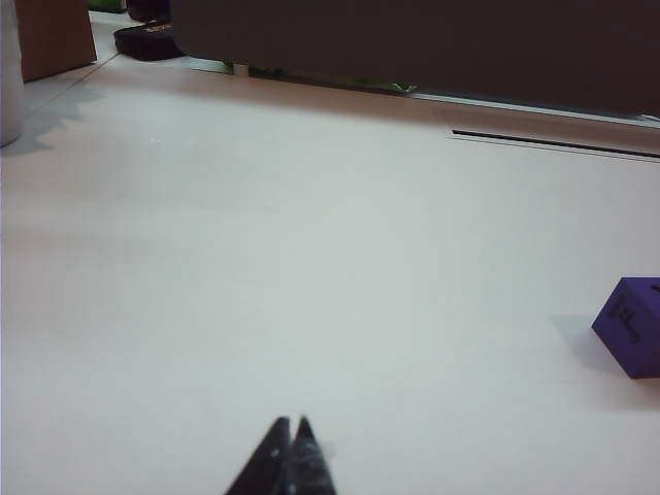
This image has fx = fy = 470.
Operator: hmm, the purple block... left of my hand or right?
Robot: right
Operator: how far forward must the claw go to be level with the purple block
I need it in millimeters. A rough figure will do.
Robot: 196 mm
